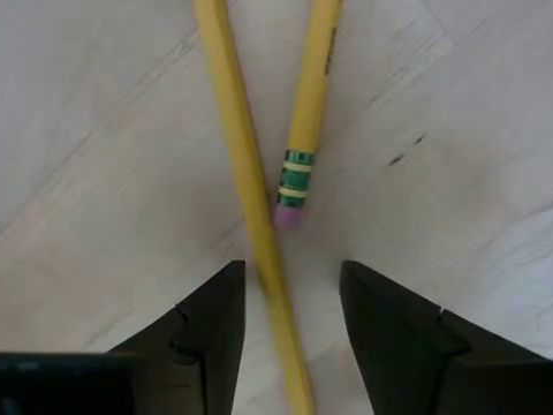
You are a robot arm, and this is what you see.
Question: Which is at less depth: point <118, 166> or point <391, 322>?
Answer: Point <391, 322>

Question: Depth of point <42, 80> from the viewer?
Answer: ~10 cm

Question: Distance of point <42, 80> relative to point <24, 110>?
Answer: ~1 cm

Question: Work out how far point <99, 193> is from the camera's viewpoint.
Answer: ~10 cm

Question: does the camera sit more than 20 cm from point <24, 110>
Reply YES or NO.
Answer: NO

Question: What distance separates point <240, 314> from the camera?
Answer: ~9 cm

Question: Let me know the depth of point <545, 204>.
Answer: ~10 cm

